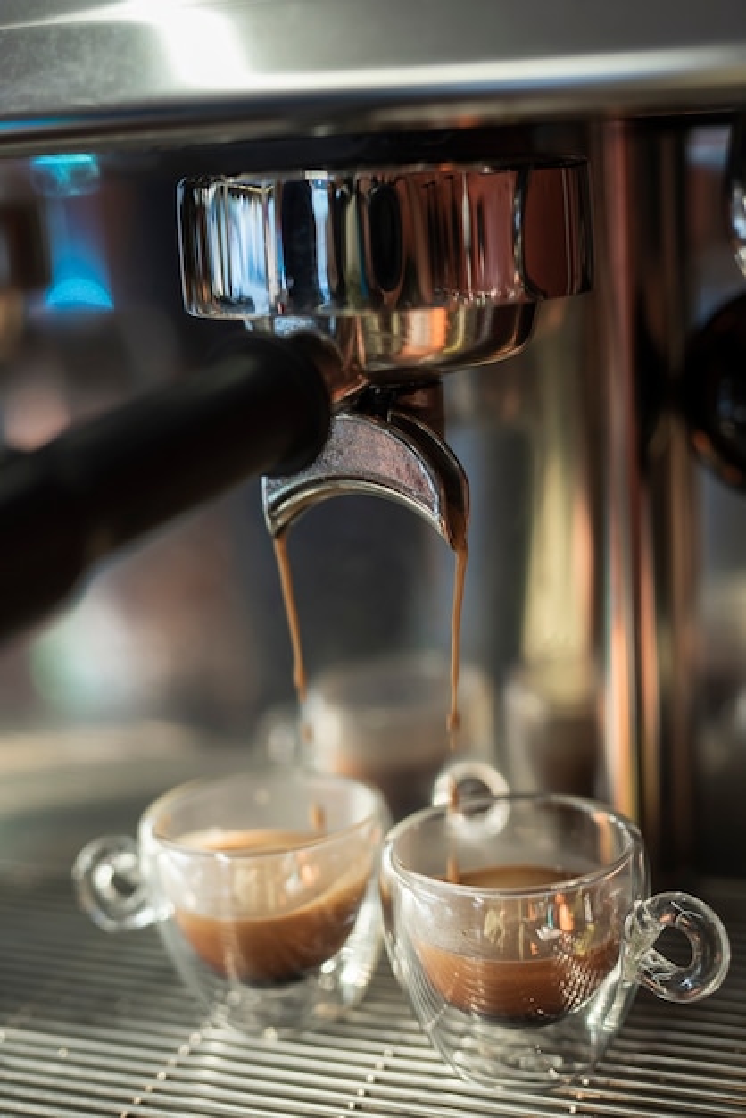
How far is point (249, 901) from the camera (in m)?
0.50
